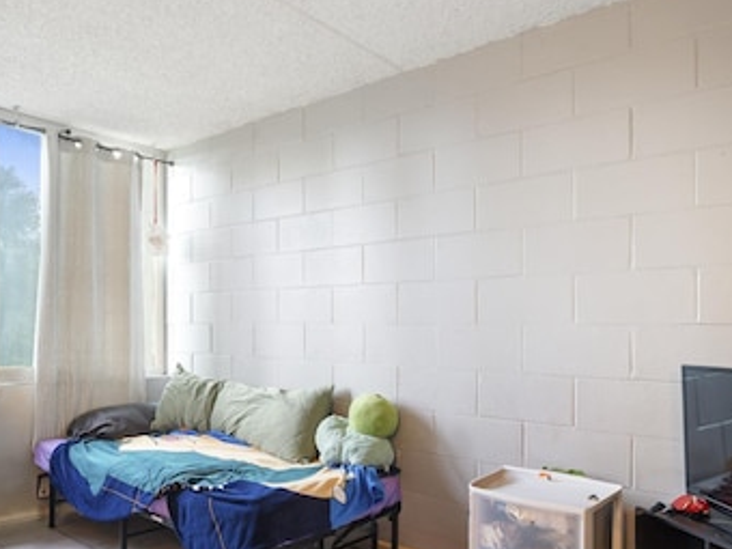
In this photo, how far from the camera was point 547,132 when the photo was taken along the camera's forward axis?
105 inches

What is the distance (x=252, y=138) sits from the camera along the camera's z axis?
3782mm

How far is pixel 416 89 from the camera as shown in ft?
10.1

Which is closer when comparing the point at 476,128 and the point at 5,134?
the point at 476,128

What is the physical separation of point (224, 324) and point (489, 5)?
7.94 feet

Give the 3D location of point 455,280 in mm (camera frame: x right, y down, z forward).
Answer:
(409, 38, 2886)

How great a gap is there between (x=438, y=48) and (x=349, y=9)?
1.81 ft

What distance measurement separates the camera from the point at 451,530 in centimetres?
281

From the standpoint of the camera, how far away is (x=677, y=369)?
7.58ft

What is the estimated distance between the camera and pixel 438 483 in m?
2.86

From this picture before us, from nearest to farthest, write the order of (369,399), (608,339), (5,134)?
(608,339)
(369,399)
(5,134)

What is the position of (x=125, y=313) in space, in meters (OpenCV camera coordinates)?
(-1.66, 0.27, 3.85)

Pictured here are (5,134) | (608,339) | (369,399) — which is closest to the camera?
(608,339)

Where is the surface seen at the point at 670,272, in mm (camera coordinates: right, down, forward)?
(1121, 0, 2351)

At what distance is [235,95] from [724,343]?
2.64m

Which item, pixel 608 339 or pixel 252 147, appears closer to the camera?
pixel 608 339

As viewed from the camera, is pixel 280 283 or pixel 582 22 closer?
pixel 582 22

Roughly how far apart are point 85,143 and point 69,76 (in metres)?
0.80

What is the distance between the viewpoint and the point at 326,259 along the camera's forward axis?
336 cm

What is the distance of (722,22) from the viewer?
233cm

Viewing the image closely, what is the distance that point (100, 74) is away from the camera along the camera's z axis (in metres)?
2.98

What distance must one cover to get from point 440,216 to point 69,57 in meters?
1.97

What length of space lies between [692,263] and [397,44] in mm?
1568
